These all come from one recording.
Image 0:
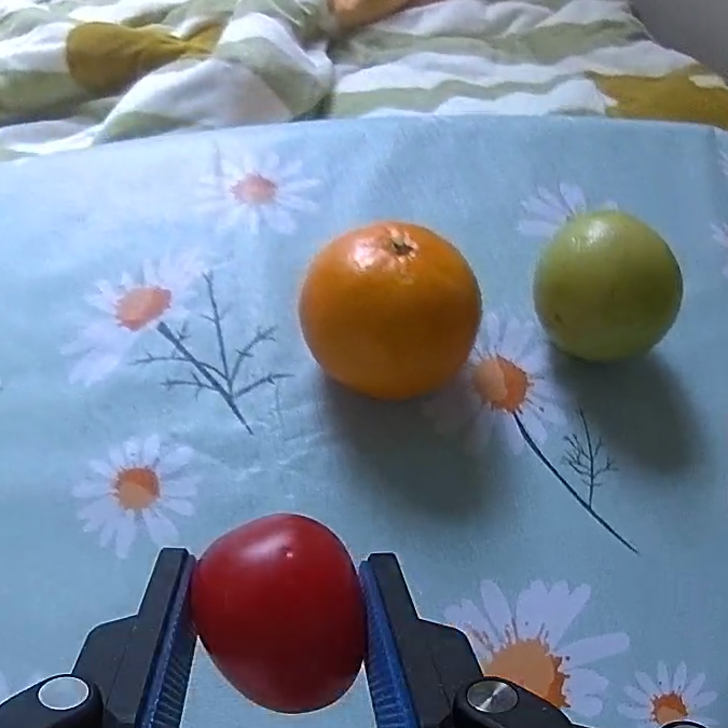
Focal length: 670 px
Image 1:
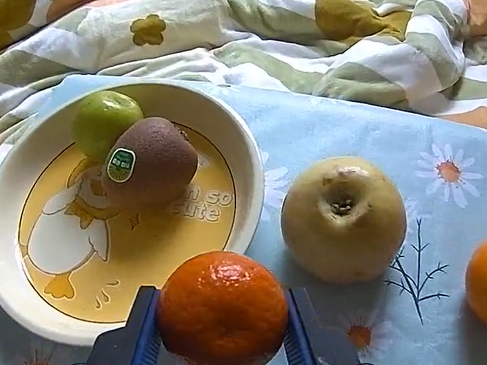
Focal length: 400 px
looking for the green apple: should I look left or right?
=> left
